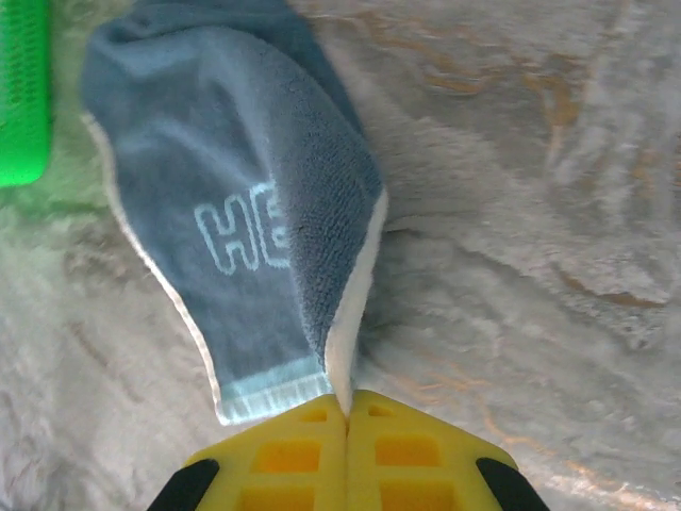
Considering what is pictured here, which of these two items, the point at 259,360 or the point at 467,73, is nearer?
the point at 467,73

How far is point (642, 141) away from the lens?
6.09 inches

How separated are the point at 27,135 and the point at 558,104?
423mm

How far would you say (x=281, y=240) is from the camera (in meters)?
0.225

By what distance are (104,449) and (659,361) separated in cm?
40.9

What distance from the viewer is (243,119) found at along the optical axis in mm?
210

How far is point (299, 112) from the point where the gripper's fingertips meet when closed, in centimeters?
12.1

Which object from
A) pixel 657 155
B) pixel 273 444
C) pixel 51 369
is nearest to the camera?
pixel 273 444

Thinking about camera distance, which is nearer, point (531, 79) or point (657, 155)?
point (657, 155)

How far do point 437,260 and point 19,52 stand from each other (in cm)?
40.8

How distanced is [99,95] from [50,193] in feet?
0.579

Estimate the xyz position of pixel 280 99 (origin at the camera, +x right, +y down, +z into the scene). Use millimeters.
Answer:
(-26, -66, 176)

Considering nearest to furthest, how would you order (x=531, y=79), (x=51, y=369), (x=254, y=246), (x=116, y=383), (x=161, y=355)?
(x=531, y=79)
(x=254, y=246)
(x=161, y=355)
(x=116, y=383)
(x=51, y=369)

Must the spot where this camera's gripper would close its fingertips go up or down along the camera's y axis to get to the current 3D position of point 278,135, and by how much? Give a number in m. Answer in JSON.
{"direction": "up", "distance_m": 0.083}

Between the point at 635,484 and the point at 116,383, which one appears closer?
the point at 635,484

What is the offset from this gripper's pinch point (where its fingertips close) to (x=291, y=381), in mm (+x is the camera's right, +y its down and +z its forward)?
(-30, 36, 142)

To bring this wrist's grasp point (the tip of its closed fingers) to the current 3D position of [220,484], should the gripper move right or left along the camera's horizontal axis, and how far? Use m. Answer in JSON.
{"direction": "left", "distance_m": 0.018}

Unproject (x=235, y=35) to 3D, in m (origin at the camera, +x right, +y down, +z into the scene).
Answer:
(-0.055, -0.114, 0.213)

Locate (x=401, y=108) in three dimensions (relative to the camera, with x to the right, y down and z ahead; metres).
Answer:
(0.030, -0.073, 0.205)

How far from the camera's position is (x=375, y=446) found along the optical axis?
0.070 meters

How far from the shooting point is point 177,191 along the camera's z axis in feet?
0.832

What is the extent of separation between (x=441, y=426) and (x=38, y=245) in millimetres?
471

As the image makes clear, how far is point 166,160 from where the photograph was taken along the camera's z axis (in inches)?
9.94

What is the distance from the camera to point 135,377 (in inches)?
13.10

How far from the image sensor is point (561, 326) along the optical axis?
0.562 feet

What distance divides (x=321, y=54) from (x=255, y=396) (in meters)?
0.203

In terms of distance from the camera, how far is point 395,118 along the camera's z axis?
0.207 meters
